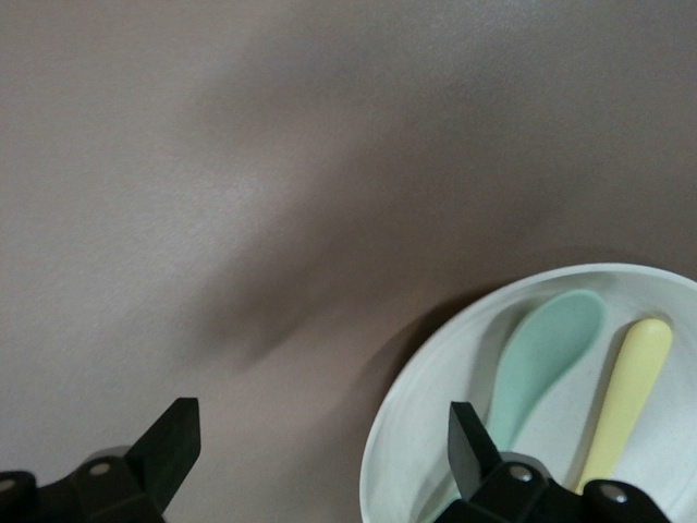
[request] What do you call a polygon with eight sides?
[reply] A polygon with eight sides is called an octagon.
[request] I'm wondering how far the spoon at (538, 360) is from the point at (85, 235). I need it in centimeters. Roughly is fine.
[reply] Straight line: 20 centimeters.
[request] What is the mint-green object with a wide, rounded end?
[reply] It is a spoon.
[request] Is the spoon at (538, 360) out past 40 centimeters from the camera? (yes/no)
[reply] No
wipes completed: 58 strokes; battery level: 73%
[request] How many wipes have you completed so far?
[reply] 58 strokes
[request] What distance separates the point at (540, 458) from the camera? I need it in centimeters. Roughly is fine.
[reply] About 22 centimeters from the camera.
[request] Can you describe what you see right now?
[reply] I see a white round dish holding a mint-green spoon and a pale yellow utensil on a plain greyish-brown surface, with my black gripper fingers at the bottom edge.
[request] Has the point at (85, 235) got more than 41 centimeters of space between it and the camera? (yes/no)
[reply] No
